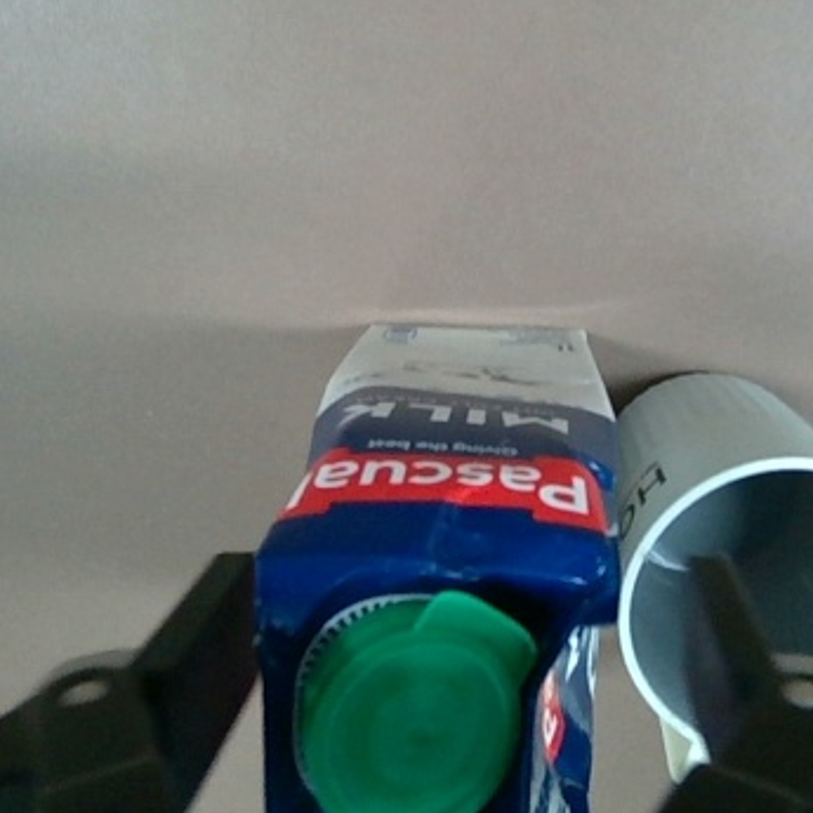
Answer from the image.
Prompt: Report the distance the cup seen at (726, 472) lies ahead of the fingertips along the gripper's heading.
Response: The axial distance from the jaws to the cup seen at (726, 472) is 6.2 cm.

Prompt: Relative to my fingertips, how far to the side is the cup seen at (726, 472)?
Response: The sideways correction needed to align the end effector with the cup seen at (726, 472) is 5.9 cm right.

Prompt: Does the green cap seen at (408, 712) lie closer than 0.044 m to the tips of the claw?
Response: Yep.

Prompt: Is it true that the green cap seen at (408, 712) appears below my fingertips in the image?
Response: Yep.

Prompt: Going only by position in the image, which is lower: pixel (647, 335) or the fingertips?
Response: The fingertips are lower in the image.

